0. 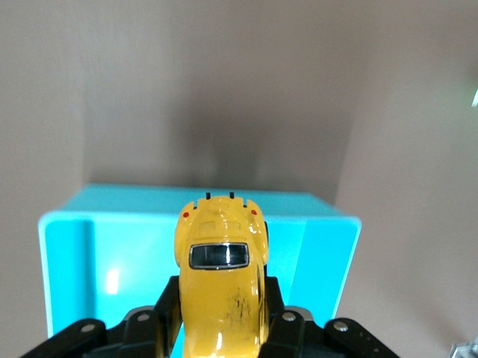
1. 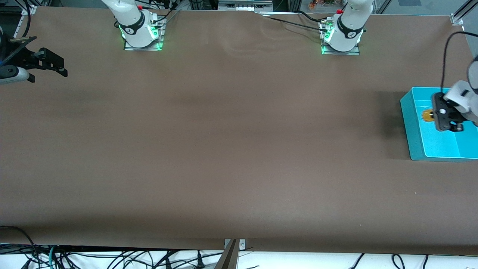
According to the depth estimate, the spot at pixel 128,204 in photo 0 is twenty-eight centimetres from the camera.
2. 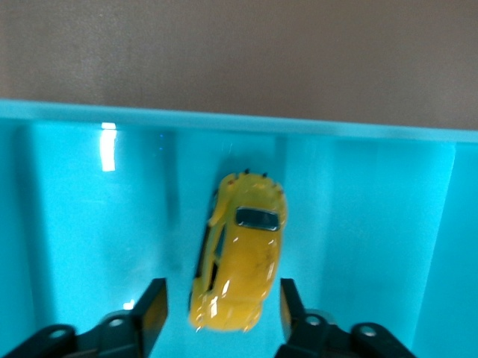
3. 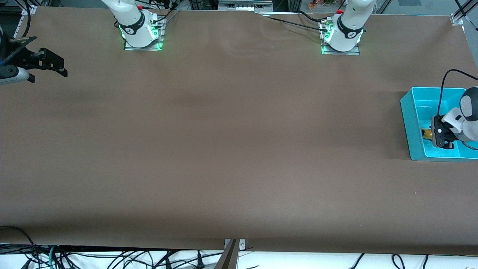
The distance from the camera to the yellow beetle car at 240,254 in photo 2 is sixteen centimetres.
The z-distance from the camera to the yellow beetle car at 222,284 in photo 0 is twelve centimetres.
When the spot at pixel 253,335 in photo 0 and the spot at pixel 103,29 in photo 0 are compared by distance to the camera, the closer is the spot at pixel 253,335 in photo 0.
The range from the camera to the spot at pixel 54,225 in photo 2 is sixteen centimetres.
